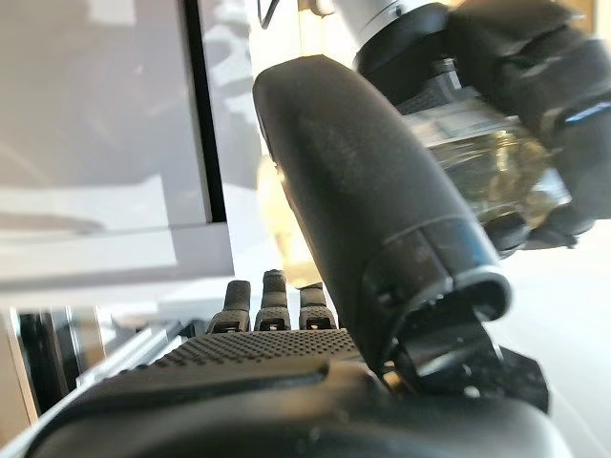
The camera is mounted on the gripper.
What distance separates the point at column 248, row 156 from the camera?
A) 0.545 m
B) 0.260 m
B) 0.260 m
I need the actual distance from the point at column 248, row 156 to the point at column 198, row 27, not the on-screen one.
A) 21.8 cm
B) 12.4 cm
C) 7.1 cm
B) 12.4 cm
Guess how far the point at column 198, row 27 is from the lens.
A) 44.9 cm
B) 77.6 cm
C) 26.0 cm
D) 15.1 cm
C) 26.0 cm
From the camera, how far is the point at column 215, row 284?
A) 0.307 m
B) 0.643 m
A) 0.307 m
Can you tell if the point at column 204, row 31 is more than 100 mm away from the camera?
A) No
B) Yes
B) Yes
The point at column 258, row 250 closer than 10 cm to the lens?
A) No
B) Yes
A) No
